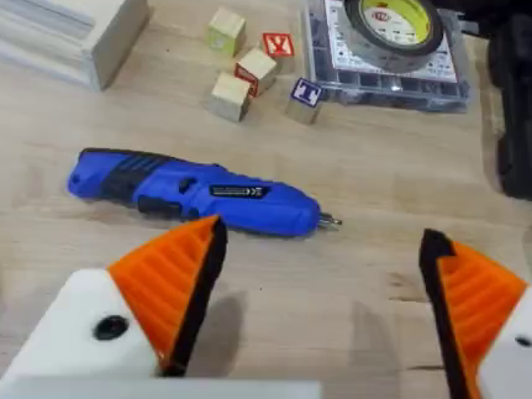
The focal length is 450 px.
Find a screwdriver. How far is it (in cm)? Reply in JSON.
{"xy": [195, 193], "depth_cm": 36.6}
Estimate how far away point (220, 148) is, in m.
0.431
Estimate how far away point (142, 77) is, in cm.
44.0
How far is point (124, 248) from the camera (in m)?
0.371
